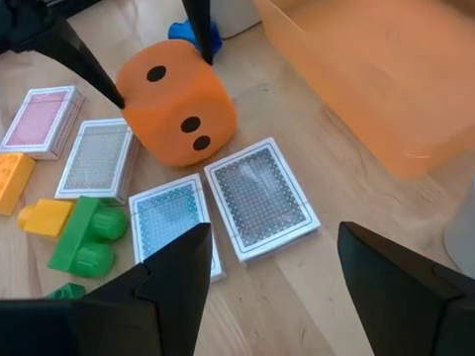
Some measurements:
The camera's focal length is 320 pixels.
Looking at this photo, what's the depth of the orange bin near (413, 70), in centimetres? Somewhere near 30.6 cm.
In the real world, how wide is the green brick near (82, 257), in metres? It measures about 0.041 m.
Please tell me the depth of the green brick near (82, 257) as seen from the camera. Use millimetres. Close to 254 mm.
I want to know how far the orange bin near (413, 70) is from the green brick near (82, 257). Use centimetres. Around 33.9 cm.
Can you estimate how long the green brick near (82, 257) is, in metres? I'd say 0.060 m.
